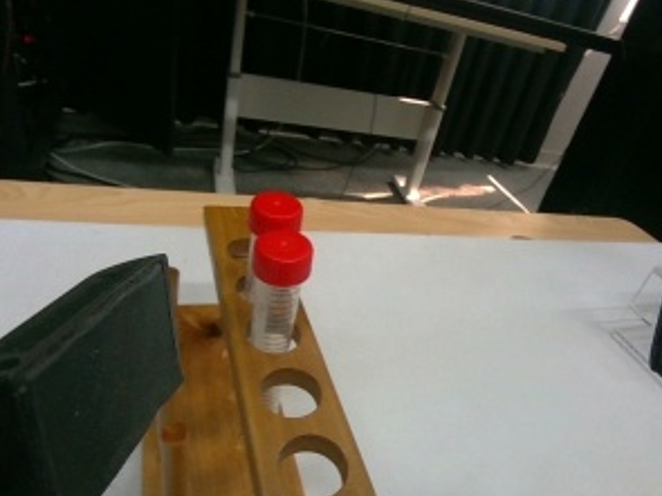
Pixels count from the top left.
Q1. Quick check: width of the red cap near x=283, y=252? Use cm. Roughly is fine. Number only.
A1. 2

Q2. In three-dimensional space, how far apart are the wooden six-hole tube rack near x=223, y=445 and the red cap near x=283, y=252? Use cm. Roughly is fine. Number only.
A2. 12

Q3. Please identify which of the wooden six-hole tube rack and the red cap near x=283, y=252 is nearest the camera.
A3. red cap

